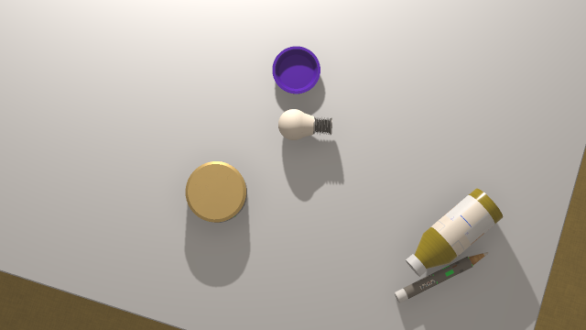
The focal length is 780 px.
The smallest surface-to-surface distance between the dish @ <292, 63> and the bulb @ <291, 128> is 2.4 centimeters.
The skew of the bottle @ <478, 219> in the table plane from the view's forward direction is 49 deg.
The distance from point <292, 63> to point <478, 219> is 34.3 centimeters.
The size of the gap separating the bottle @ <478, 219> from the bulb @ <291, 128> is 18.8 centimeters.
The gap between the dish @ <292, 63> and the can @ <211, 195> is 13.1 centimeters.
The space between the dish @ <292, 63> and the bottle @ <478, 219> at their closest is 25.8 centimeters.
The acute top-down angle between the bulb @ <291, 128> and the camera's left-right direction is 3 deg.
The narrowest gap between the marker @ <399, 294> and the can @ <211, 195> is 24.4 centimeters.
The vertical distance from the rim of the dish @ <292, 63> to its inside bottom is 1.2 centimeters.
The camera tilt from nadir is 5 deg.
